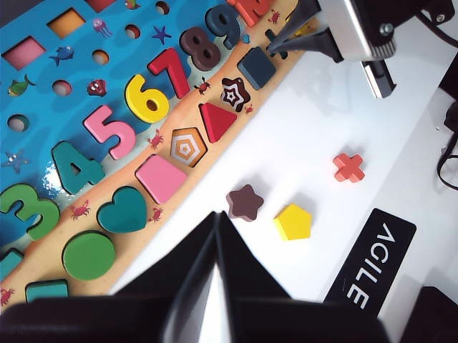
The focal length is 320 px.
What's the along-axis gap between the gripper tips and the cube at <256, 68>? 22.6 centimetres
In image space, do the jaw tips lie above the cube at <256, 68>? No
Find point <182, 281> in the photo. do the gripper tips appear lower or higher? Higher
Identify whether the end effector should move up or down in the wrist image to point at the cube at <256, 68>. Up
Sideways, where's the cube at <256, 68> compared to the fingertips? 1.8 centimetres to the right
